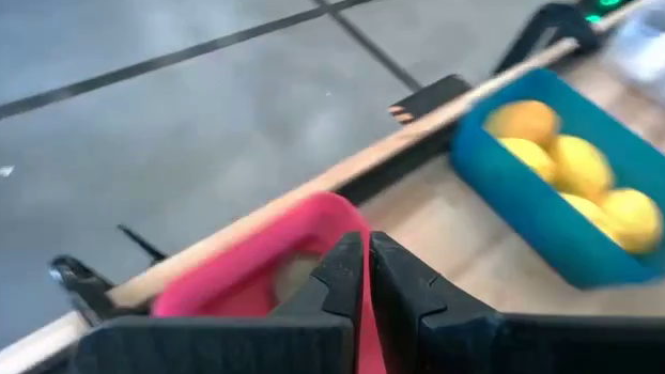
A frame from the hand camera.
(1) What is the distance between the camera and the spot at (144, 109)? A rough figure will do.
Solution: 5 feet or so.
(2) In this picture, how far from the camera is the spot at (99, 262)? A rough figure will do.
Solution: Roughly 4 feet.
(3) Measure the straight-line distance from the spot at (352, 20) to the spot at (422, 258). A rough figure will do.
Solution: Just about 6 feet.
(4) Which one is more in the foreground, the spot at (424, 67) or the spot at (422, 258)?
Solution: I'd say the spot at (422, 258).
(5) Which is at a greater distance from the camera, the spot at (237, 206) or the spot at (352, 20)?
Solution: It's the spot at (352, 20).
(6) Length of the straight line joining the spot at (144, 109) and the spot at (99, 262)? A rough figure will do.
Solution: It comes to 2 feet.
